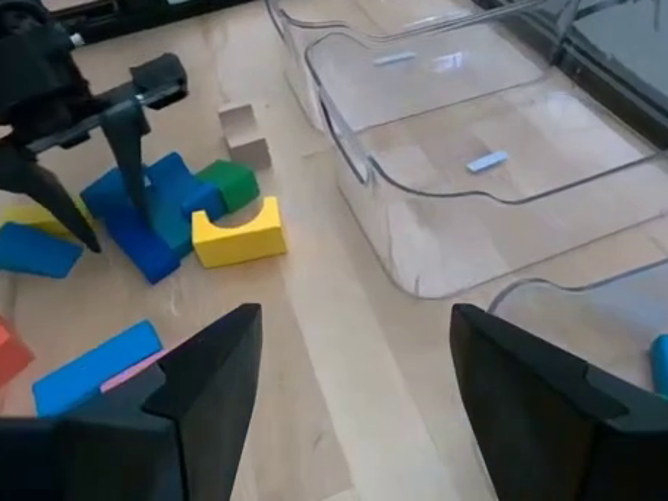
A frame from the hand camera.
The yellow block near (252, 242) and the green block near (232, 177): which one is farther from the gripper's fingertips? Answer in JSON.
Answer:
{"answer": "green block"}
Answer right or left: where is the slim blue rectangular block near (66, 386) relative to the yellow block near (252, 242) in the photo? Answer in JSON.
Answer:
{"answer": "left"}
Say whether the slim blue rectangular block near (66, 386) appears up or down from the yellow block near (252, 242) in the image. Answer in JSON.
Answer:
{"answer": "down"}
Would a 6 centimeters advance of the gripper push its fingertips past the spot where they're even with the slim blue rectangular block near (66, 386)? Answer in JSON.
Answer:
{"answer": false}
